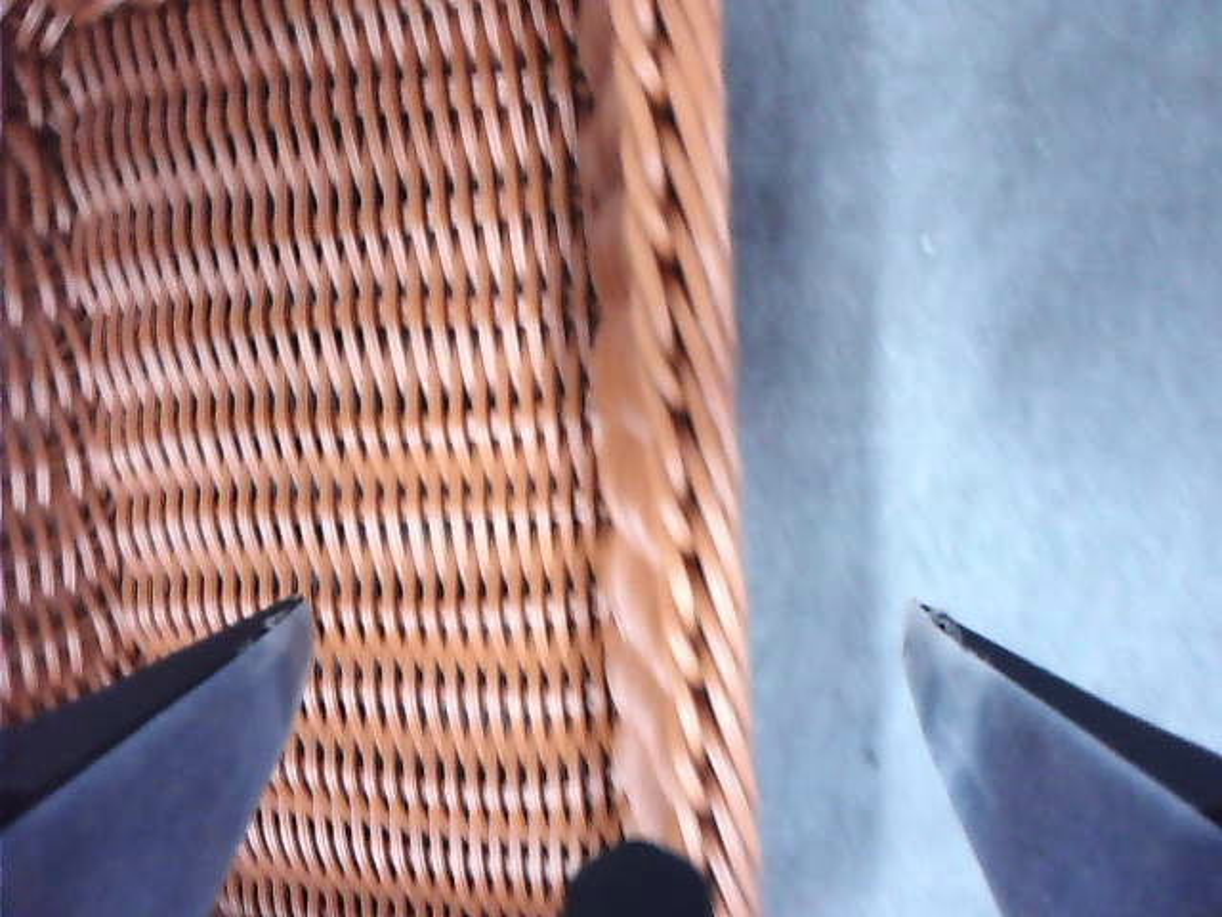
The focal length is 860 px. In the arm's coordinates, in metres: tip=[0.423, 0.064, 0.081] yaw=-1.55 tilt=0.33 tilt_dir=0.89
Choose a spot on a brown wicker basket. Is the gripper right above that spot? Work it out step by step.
Brown wicker basket: pixel (367, 335)
Going straight down, the gripper lands at: (645, 594)
Offset right in the image ≈ -0.073 m
Offset up in the image ≈ 0.042 m
Image right, in the arm's axes = (cos(yaw), sin(yaw)) = (cos(-1.55), sin(-1.55)) = (0.021, -1.000)
Image up, in the arm's axes = (-sin(yaw), cos(yaw)) = (1.000, 0.021)
Move = offset right × image right + offset up × image up = -0.073 × (0.021, -1.000) + 0.042 × (1.000, 0.021) = (0.040, 0.074) m
Target = tip + move = (0.423, 0.064) + (0.040, 0.074) = (0.463, 0.138) m
Length of the move = √(0.040² + 0.074²) = 0.084 m
Lined up (within 0.02 m)? 0.084 ≥ 0.02, so no
